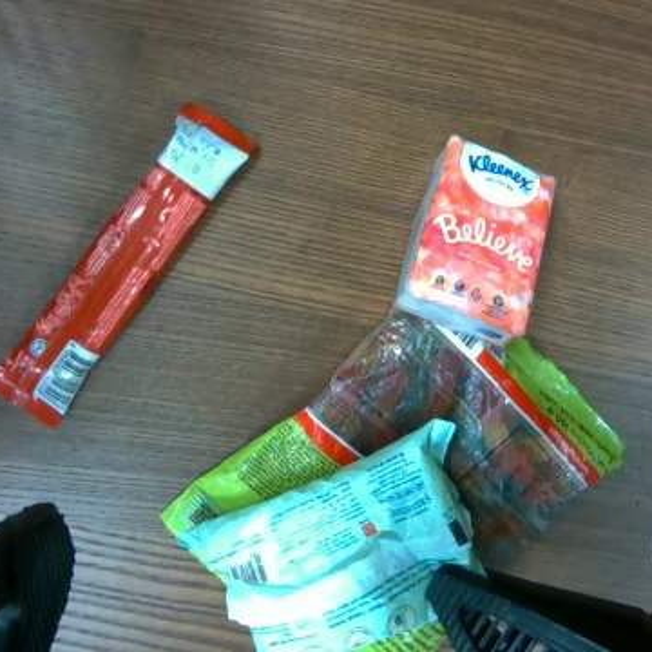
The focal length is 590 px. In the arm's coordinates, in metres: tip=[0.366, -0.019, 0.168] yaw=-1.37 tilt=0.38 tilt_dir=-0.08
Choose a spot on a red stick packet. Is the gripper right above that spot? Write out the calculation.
Red stick packet: at (37, 377)
Spot straight below the gripper: (324, 366)
Gap right in the picture ≈ -0.124 m
Gap up in the picture ≈ -0.002 m
Picture right, in the arm's axes = (cos(yaw), sin(yaw)) = (cos(-1.37), sin(-1.37)) = (0.199, -0.980)
Picture up, in the arm's axes = (-sin(yaw), cos(yaw)) = (0.980, 0.199)
Move = gap right * picture right + gap up * picture up = -0.124 * (0.199, -0.980) + (-0.002) * (0.980, 0.199) = (-0.027, 0.121) m
New position = tip + move = (0.366, -0.019) + (-0.027, 0.121) = (0.339, 0.102) m
Distance to move = sqrt((-0.027)^2 + 0.121^2) = 0.124 m
Lined up (within 0.02 m)? 0.124 >= 0.02, so no
